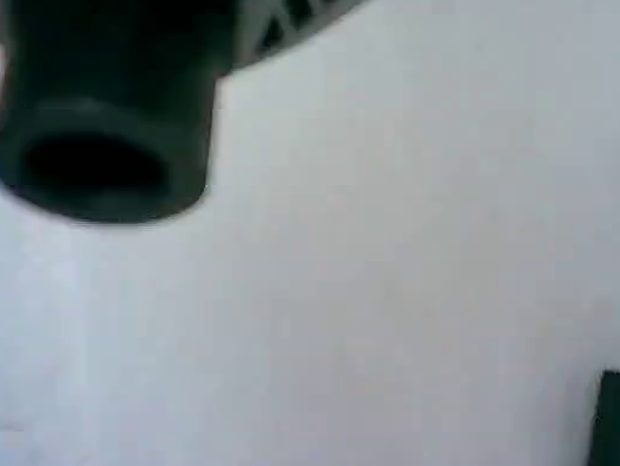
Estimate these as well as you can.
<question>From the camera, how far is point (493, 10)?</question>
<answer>about 226 mm</answer>
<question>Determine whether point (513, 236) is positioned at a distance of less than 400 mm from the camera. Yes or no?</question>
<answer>yes</answer>
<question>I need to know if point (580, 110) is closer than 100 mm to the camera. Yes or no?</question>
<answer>no</answer>
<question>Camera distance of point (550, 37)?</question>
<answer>about 222 mm</answer>
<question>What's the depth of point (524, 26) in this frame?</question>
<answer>about 224 mm</answer>
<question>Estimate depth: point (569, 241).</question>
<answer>about 222 mm</answer>
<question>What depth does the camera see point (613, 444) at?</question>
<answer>about 212 mm</answer>
